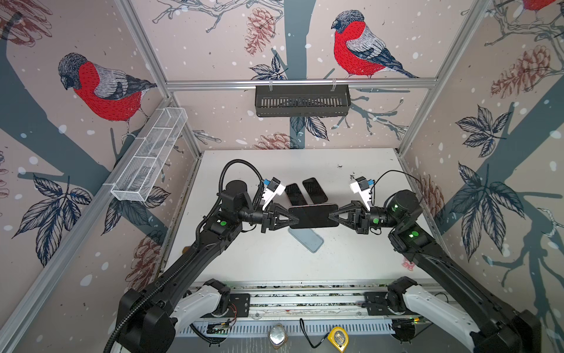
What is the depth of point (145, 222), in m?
0.850
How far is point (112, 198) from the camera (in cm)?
64.1
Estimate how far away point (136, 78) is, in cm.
80.0
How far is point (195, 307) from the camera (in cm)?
54.2
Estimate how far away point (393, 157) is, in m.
1.214
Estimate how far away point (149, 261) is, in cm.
85.6
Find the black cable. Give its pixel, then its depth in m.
(302, 326), 0.707 m
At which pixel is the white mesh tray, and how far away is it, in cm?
(138, 178), 72.6 cm
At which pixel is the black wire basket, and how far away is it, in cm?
(305, 101), 107.9 cm
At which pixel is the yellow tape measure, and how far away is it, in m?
(338, 336), 0.671 m
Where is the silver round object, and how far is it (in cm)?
(278, 334), 60.3 cm
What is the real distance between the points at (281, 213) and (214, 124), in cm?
72.8
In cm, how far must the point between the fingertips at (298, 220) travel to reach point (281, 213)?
5.8
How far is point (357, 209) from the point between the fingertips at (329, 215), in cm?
8.1
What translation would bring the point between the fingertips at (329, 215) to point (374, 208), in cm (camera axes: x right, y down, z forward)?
12.6, -2.2, -1.5
